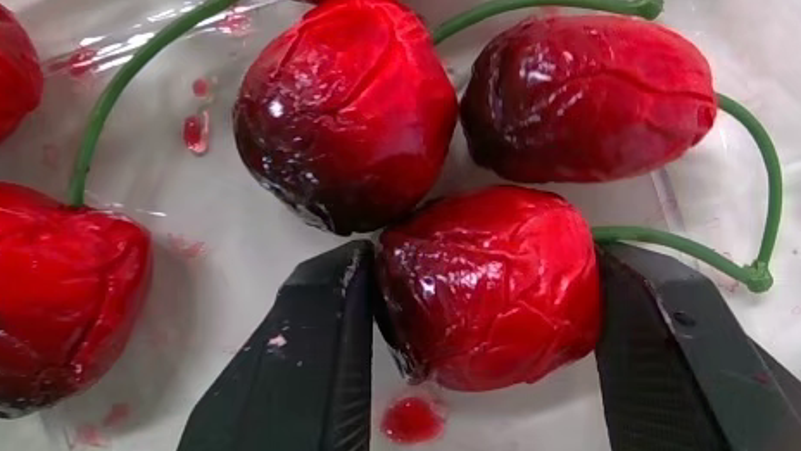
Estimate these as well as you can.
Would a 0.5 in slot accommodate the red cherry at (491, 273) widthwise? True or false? false
